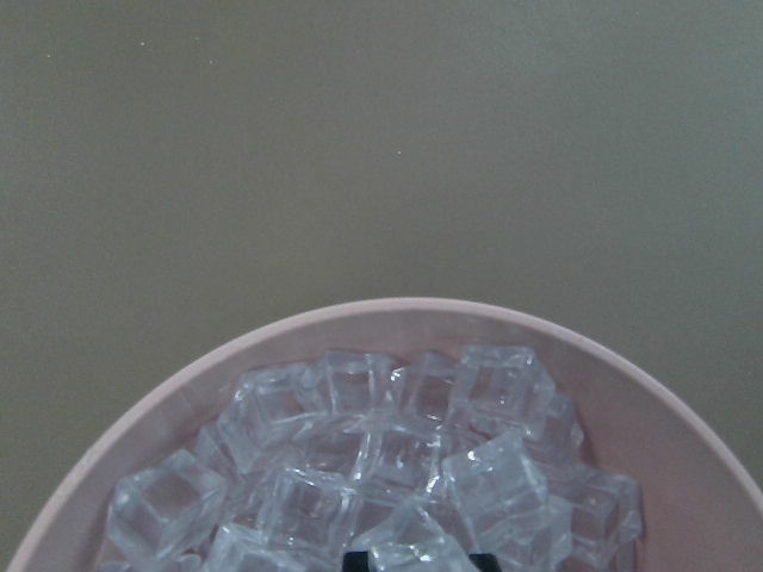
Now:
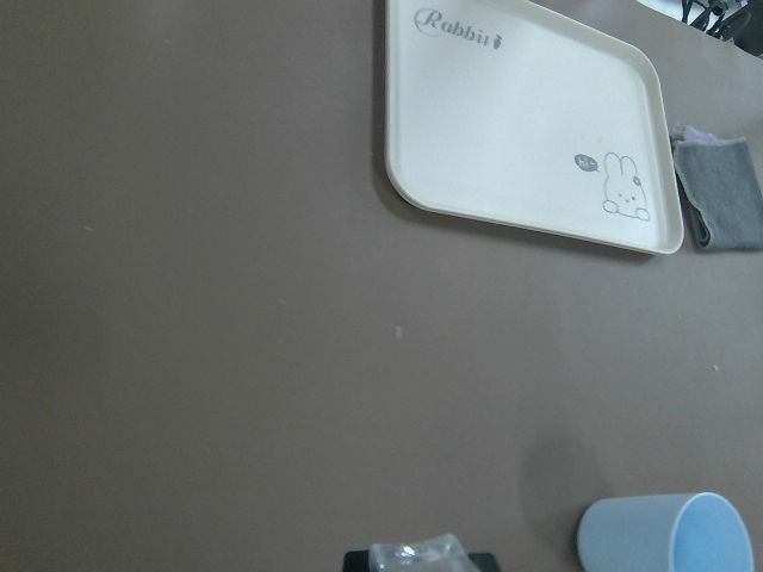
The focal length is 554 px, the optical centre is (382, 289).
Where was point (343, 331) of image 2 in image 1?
out of view
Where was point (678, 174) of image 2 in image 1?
out of view
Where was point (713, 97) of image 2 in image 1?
out of view
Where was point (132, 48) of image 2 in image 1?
out of view
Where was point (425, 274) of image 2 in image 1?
out of view
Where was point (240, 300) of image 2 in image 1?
out of view
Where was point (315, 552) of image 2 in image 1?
out of view
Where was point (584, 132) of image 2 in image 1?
out of view
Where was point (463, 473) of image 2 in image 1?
out of view
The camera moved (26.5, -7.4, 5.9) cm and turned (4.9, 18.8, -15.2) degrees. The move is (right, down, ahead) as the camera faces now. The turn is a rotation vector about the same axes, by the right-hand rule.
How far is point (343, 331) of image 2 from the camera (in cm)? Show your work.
In image 1: out of view, so can't triangulate
Depth by eye ≈ 35.0 cm
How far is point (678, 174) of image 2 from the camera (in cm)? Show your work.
In image 1: out of view, so can't triangulate
Depth by eye ≈ 54.4 cm
